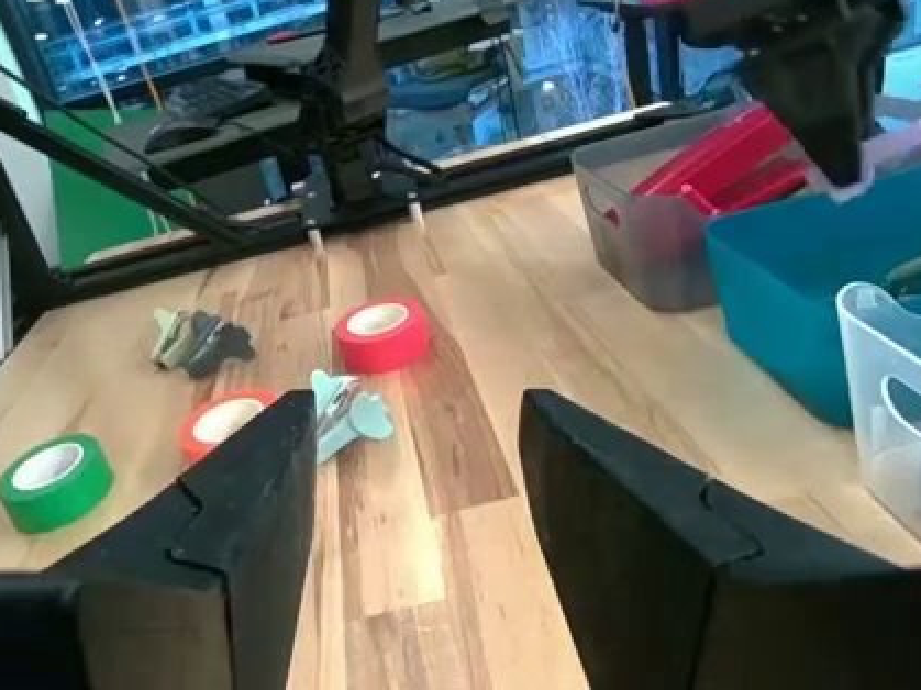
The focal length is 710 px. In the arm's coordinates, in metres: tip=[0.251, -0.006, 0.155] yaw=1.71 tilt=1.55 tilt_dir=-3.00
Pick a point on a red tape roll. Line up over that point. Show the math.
Red tape roll: at (383, 328)
Going straight down, the gripper lands: below the picture
Error right in the picture ~ -0.033 m
Error up in the picture ~ 0.353 m
Picture right, in the arm's axes = (cos(yaw), sin(yaw)) = (cos(1.71), sin(1.71)) = (-0.139, 0.990)
Picture up, in the arm's axes = (-sin(yaw), cos(yaw)) = (-0.990, -0.139)
Move = error right * picture right + error up * picture up = -0.033 * (-0.139, 0.990) + 0.353 * (-0.990, -0.139) = (-0.345, -0.082) m
Goal = tip + move = (0.251, -0.006) + (-0.345, -0.082) = (-0.094, -0.088) m
Length of the move = sqrt((-0.345)**2 + (-0.082)**2) = 0.355 m
Already lined up (within 0.02 m)? 0.355 >= 0.02, so no
